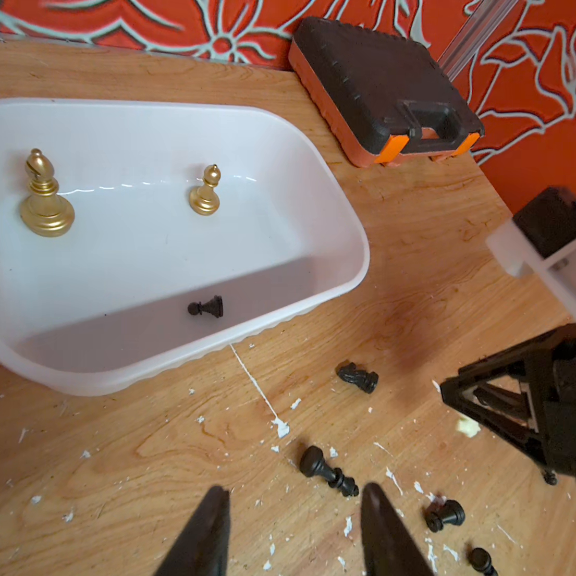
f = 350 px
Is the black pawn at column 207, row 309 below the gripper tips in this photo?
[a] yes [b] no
[b]
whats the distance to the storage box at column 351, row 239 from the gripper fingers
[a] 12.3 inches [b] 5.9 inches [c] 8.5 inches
[c]
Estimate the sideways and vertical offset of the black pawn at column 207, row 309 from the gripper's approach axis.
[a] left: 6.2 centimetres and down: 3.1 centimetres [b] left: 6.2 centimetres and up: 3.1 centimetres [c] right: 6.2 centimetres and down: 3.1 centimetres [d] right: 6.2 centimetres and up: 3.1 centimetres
[a]
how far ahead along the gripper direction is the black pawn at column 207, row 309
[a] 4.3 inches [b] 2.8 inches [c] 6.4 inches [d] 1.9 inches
[c]
